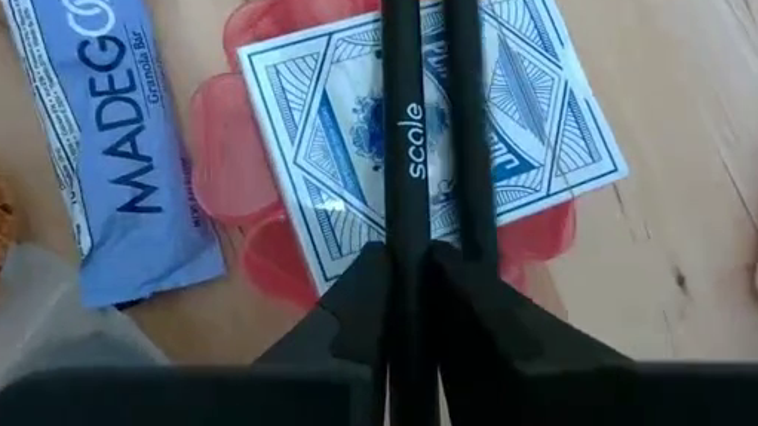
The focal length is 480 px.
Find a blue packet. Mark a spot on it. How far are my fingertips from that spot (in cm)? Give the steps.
Where the fingertips would meet: pixel (404, 259), depth ≈ 10.9 cm
Blue packet: pixel (73, 0), depth ≈ 14.7 cm
Ahead = object depth - fingertip depth = 14.7 - 10.9 = 3.8 cm
Right of the fingertips ≈ -9.9 cm
Down from the fingertips ≈ -7.3 cm
Straight-line distance = √(ahead² + right² + down²) = √(3.8² + (-9.9)² + (-7.3)²) = 12.9 cm
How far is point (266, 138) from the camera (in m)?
0.12
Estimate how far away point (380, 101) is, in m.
0.12
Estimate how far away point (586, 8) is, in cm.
19.0
